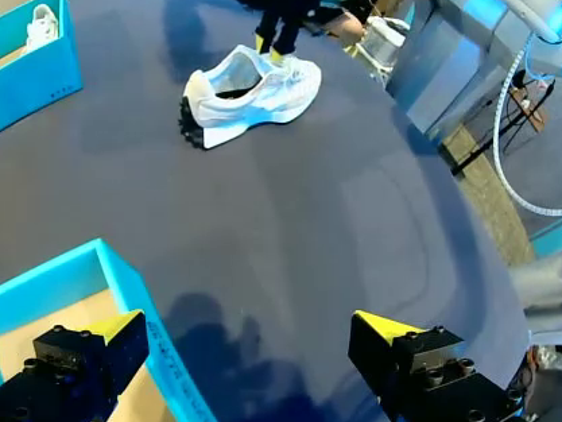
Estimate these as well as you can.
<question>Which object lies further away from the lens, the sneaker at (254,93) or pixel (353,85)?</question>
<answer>The more distant is pixel (353,85).</answer>
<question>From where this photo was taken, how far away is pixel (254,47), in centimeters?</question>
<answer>About 59.3 centimeters.</answer>
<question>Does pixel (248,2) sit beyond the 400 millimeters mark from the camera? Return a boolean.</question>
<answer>false</answer>
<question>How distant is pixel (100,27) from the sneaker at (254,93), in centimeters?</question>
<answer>About 56.0 centimeters.</answer>
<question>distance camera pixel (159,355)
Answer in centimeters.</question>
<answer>It's roughly 22.4 centimeters from the lens.</answer>
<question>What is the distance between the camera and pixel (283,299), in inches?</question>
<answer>Maybe 14.8 inches.</answer>
